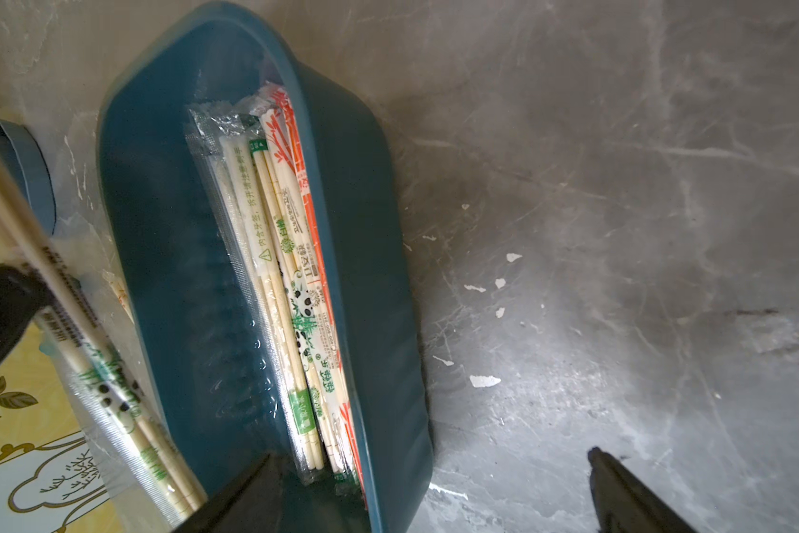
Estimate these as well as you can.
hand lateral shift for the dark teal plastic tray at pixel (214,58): left: 9.0 cm
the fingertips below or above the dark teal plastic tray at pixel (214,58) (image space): below
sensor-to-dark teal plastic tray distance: 13.6 cm
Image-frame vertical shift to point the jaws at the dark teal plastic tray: up
